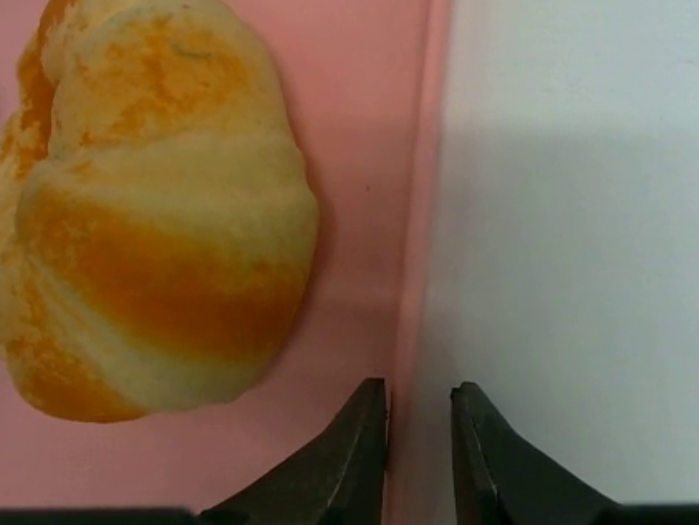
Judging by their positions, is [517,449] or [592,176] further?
[592,176]

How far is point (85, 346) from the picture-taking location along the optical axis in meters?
0.14

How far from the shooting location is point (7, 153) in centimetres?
19.1

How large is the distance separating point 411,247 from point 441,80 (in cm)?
4.0

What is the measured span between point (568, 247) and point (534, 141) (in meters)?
0.03

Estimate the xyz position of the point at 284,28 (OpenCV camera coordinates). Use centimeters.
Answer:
(-1.6, -5.9, 17.2)

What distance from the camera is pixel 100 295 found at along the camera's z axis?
5.26 inches

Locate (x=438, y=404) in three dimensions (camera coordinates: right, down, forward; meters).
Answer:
(0.021, 0.033, 0.150)

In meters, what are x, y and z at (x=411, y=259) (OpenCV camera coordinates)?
(0.015, -0.001, 0.154)

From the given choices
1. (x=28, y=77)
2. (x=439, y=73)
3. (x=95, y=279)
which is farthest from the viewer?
(x=28, y=77)

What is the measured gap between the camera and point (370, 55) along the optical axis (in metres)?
0.16

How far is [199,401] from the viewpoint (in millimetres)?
151

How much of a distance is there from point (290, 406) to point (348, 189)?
0.186 feet

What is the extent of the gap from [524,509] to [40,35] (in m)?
0.16

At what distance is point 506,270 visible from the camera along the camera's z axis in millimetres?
145

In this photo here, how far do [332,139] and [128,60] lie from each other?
0.05m

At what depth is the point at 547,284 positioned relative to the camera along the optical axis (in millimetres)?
140

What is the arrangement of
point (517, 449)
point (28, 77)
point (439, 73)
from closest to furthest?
point (517, 449) → point (439, 73) → point (28, 77)

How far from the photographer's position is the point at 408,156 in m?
0.15

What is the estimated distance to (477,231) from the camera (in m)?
0.15

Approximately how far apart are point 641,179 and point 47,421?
7.13 inches

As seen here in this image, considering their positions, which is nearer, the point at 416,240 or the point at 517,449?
the point at 517,449

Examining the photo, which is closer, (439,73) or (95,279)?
(95,279)
